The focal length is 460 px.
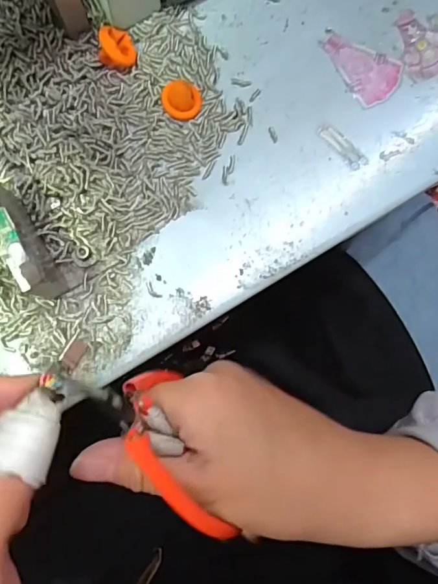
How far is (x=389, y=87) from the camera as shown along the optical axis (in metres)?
0.238

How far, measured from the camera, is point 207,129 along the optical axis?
0.232 meters

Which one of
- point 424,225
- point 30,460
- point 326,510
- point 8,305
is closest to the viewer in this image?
point 30,460

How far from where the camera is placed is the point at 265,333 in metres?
0.481

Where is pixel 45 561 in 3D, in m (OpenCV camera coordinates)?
(-0.156, 0.243, 0.415)

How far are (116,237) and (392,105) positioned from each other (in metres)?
0.156

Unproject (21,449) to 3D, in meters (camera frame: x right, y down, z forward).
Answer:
(-0.061, 0.049, 0.143)

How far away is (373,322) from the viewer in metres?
0.460

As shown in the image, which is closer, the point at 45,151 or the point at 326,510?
the point at 326,510

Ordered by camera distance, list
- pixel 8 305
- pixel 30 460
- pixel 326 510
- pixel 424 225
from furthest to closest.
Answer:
pixel 424 225
pixel 8 305
pixel 326 510
pixel 30 460

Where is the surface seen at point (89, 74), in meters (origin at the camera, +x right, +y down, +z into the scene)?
(-0.065, -0.109, 0.231)

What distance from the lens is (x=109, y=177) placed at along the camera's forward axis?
22.6 centimetres

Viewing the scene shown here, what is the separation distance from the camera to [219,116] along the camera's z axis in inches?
9.19

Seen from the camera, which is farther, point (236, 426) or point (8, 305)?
point (8, 305)

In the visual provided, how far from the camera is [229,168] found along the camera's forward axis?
232 millimetres

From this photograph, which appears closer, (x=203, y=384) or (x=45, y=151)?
(x=203, y=384)

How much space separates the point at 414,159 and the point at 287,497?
0.174 metres

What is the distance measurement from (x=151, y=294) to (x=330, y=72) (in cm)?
14.7

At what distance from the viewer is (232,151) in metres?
0.232

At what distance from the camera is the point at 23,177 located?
0.221 meters

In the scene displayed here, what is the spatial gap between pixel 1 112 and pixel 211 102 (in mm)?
103

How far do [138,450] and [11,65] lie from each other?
19.6cm

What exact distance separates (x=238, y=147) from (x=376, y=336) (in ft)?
0.953
